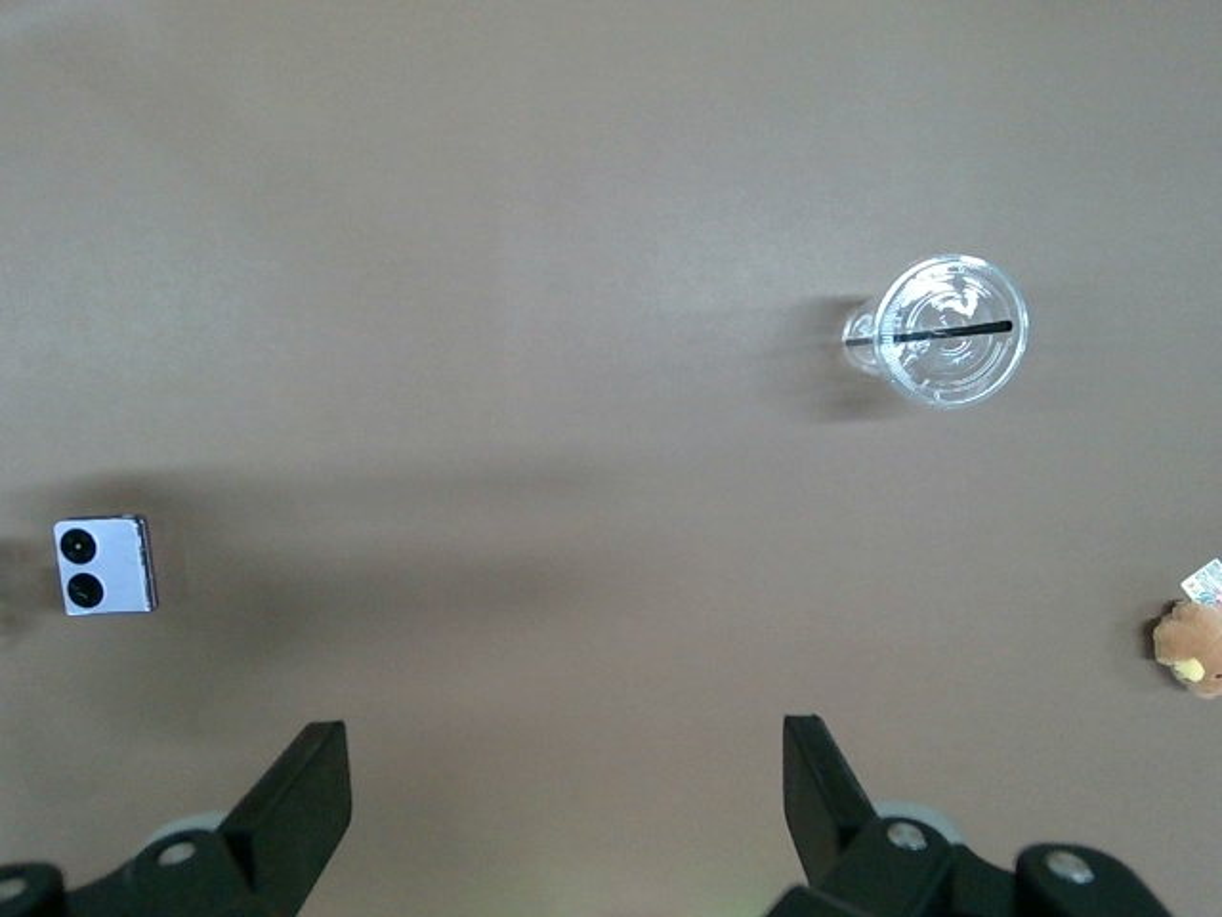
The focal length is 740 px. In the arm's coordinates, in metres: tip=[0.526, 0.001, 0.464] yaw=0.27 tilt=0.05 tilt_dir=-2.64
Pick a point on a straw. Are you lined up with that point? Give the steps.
Straw: at (986, 329)
Spot straight below the gripper: (624, 461)
Offset right in the picture ~ 0.224 m
Offset up in the picture ~ 0.100 m
Picture right, in the arm's axes = (cos(yaw), sin(yaw)) = (cos(0.27), sin(0.27)) = (0.964, 0.267)
Picture up, in the arm's axes = (-sin(yaw), cos(yaw)) = (-0.267, 0.964)
Move = offset right * picture right + offset up * picture up = 0.224 * (0.964, 0.267) + 0.100 * (-0.267, 0.964) = (0.189, 0.156) m
Target = tip + move = (0.526, 0.001) + (0.189, 0.156) = (0.715, 0.157) m
Length of the move = sqrt(0.189**2 + 0.156**2) = 0.245 m
Lined up (within 0.02 m)? 0.245 >= 0.02, so no
